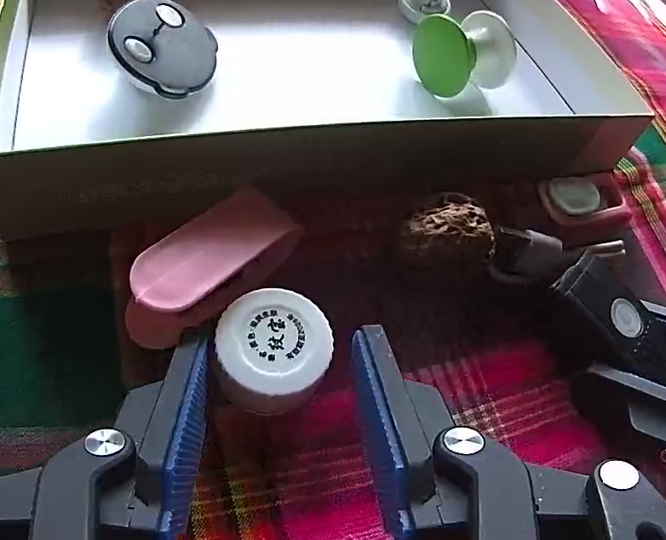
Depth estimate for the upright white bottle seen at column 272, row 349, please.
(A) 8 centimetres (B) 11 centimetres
B
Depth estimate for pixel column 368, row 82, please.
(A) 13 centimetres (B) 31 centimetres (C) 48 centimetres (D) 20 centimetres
D
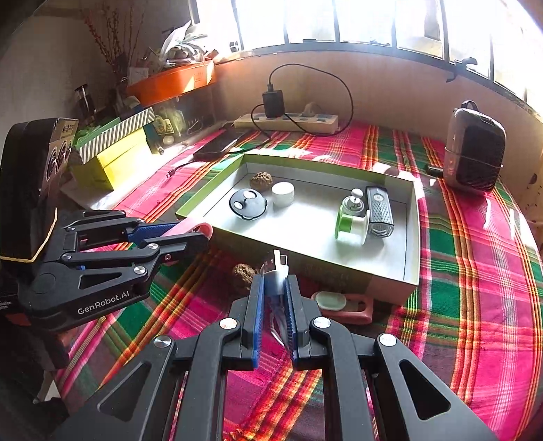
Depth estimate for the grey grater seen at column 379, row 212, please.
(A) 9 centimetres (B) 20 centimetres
B
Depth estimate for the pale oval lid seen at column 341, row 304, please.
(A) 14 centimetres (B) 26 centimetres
A
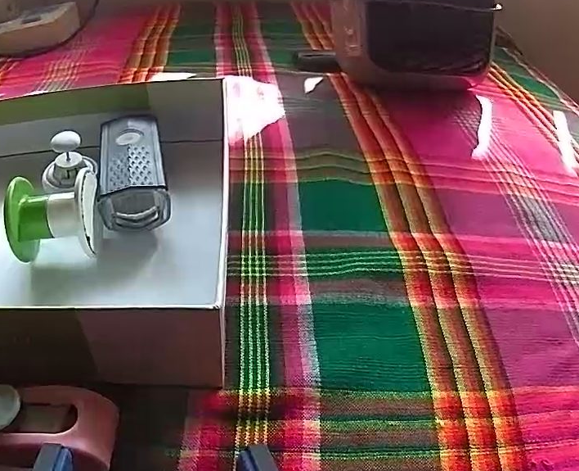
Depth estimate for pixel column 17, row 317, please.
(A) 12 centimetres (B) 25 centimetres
A
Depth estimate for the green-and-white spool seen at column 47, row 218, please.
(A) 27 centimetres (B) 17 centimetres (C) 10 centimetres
B
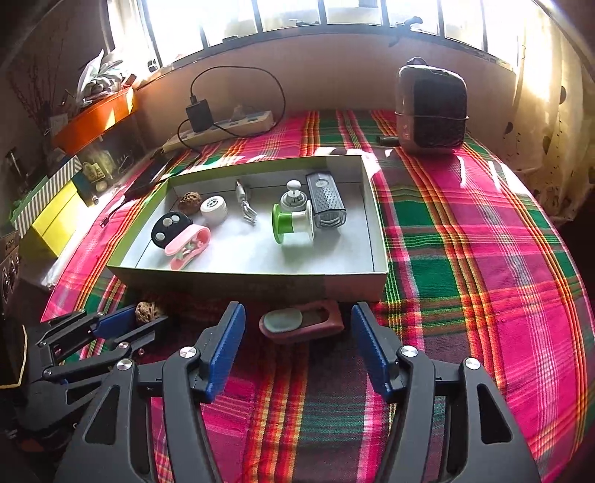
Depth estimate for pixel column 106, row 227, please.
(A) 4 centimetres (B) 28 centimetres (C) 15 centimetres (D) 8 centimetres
B
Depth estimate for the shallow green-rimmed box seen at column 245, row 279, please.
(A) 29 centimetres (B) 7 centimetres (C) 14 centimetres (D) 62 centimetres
C
